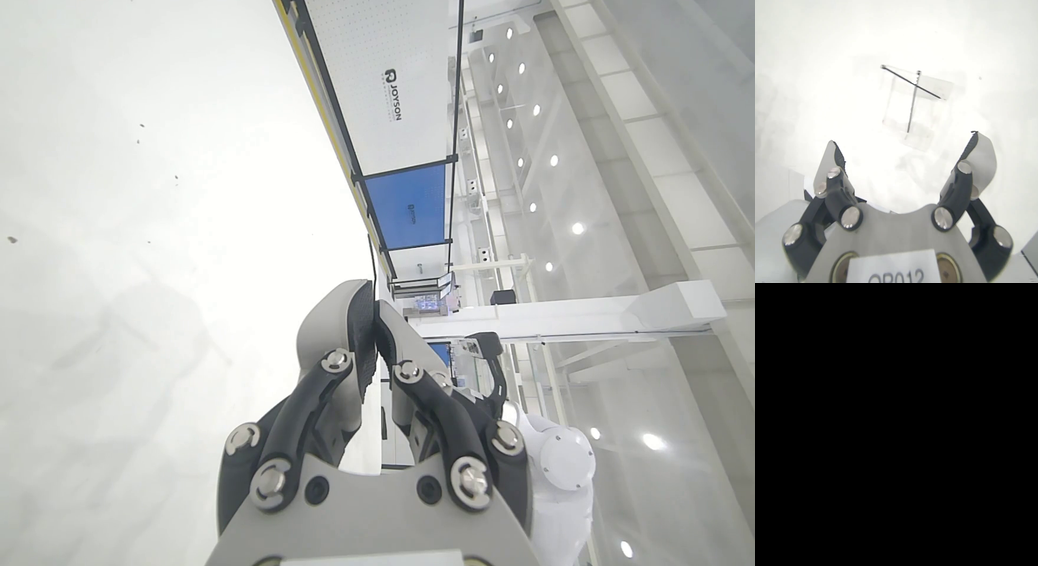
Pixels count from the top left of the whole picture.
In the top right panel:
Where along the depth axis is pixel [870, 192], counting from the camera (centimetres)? 27.3 cm
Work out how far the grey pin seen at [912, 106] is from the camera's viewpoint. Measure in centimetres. 20.1 cm
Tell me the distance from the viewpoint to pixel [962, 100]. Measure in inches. 7.1 in
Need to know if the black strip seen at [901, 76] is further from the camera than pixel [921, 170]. No
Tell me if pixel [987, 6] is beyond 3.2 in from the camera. Yes
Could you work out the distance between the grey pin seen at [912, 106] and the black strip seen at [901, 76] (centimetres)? 5.1 cm
